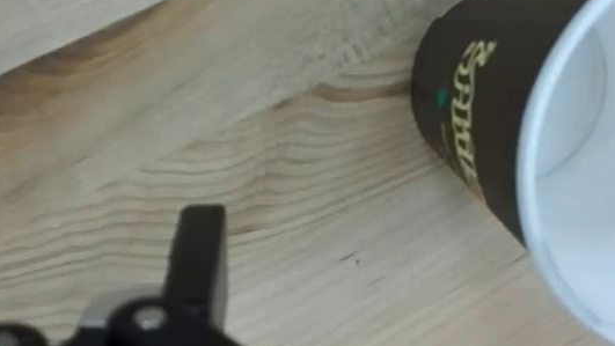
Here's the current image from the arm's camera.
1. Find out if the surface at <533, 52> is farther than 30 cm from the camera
No
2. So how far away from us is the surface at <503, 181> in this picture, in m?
0.184 m
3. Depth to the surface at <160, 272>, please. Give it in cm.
26.7 cm
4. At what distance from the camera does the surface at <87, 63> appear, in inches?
9.7 in
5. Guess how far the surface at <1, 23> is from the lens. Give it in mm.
239 mm
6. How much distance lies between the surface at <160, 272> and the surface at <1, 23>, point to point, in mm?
89 mm
